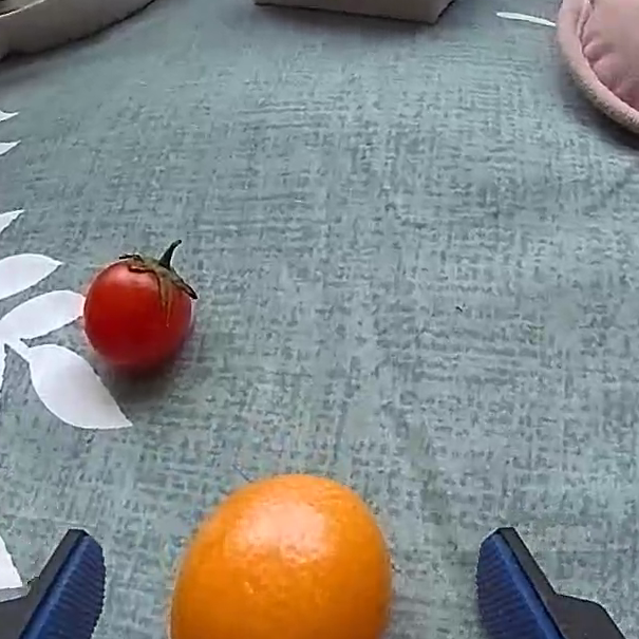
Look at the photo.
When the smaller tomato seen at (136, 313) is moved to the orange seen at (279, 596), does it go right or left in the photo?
right
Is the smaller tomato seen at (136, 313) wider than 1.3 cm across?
Yes.
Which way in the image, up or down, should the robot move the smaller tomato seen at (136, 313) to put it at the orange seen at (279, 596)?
down
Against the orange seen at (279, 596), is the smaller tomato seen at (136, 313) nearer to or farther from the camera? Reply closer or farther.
farther
